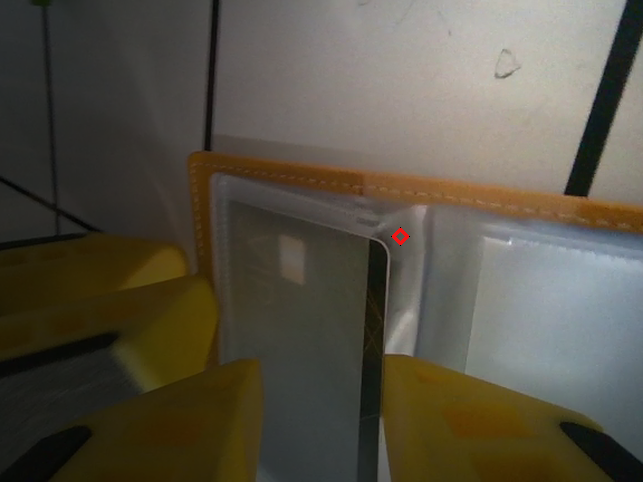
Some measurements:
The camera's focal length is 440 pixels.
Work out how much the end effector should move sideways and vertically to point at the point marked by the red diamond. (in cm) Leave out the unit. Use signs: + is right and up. (2, 3)
